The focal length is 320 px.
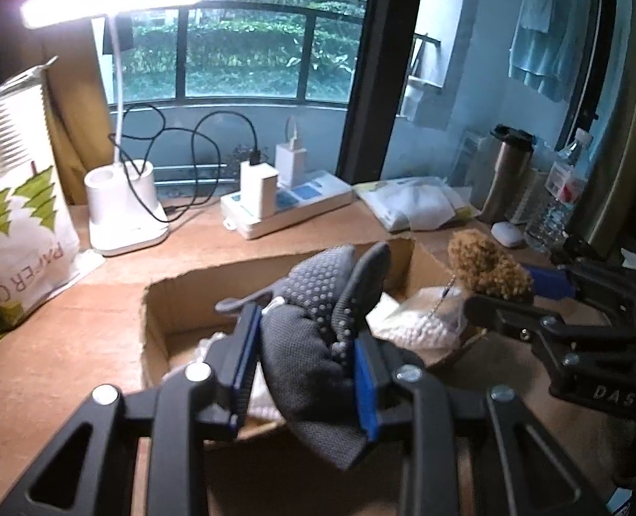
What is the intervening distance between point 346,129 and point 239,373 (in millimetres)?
565

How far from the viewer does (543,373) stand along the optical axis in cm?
27.5

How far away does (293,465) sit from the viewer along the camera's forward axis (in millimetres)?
192

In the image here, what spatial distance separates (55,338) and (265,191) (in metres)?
0.280

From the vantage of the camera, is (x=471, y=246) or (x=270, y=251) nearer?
(x=471, y=246)

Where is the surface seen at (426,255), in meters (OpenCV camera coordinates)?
(0.111, -0.001, 0.309)

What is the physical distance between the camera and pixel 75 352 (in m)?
0.213

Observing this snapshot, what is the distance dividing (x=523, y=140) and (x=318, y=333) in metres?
0.499

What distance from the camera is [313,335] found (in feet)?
0.321

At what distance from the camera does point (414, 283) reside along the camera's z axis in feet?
1.092

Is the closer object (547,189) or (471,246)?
(471,246)

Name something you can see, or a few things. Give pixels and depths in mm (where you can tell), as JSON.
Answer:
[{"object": "plush", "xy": [488, 266], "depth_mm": 141}, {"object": "lit desk lamp", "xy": [123, 207], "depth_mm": 322}, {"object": "dark grey dotted glove", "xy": [319, 315], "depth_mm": 103}, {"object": "wooden desk", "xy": [46, 356], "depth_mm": 196}, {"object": "open cardboard box", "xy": [180, 295], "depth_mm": 247}, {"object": "paper cup bag", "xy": [5, 213]}]

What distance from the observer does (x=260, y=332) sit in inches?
4.18

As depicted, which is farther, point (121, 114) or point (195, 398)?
point (121, 114)

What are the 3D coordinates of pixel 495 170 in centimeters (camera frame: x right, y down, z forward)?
(30.1, -14.1, 45.3)

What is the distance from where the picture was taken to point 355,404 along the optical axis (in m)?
0.093

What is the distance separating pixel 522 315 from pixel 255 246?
304mm

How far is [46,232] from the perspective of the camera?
8.33 inches
